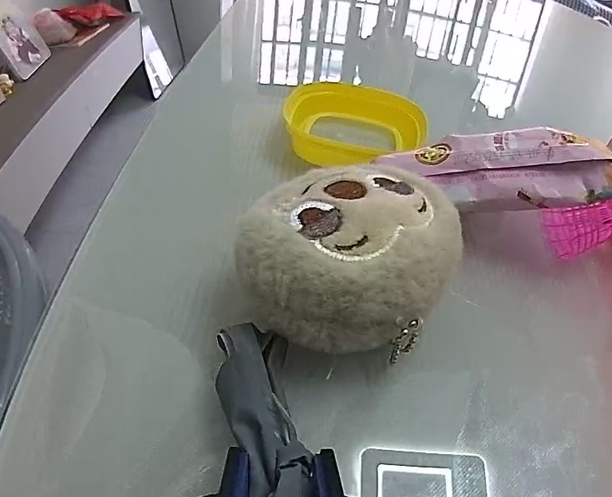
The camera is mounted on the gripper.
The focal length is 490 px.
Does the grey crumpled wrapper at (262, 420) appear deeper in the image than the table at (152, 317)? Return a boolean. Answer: false
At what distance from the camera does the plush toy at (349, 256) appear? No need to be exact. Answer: ~5 inches
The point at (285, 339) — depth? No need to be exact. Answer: ~6 inches
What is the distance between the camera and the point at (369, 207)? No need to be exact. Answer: ~6 inches
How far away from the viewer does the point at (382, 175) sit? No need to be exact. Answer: ~6 inches
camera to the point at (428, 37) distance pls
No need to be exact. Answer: ~18 inches
